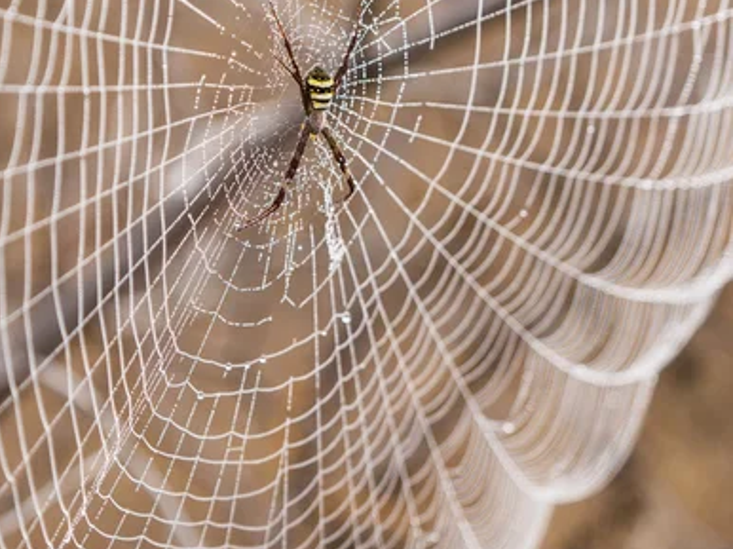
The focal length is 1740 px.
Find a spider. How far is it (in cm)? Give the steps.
Location: (314, 116)
Edge pixels: (274, 213), (359, 14)
Size in the image = sqrt((359 - 274)^2 + (213 - 14)^2) = 216 px
Physical size: about 4.2 cm
Depth = focal length * physical size / size in the image = 1740 * 4.2 / 216 = 33.8 cm
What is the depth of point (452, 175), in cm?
36.2
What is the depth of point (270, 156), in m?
0.370
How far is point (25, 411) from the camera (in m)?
0.355
